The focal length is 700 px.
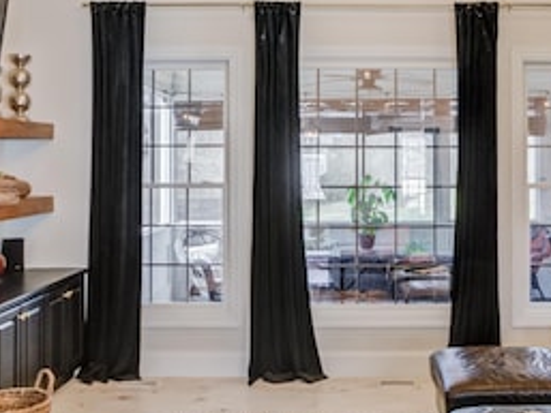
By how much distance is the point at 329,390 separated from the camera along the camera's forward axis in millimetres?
4664

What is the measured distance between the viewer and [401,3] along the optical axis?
4.72 metres

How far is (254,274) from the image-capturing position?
479 centimetres

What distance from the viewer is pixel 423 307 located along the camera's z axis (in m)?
4.90

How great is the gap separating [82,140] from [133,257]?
0.90 m

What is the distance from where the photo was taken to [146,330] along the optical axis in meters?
5.05

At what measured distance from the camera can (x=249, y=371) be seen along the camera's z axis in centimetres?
488

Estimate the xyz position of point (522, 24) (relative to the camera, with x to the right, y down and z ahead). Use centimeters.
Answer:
(173, -128, 468)

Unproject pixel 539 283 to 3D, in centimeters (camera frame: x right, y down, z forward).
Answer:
(189, 55, 490)

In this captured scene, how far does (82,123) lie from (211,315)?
1.61m

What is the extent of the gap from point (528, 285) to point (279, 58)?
2.34m

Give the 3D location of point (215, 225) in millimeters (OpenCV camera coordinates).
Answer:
(-413, 125, 5064)

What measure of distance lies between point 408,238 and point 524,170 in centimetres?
95

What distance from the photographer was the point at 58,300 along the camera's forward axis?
4.63m

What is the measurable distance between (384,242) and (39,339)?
2.32 meters

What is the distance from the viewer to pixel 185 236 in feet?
16.8

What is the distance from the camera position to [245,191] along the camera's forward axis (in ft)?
16.0

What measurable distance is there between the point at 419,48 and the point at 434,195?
1058mm
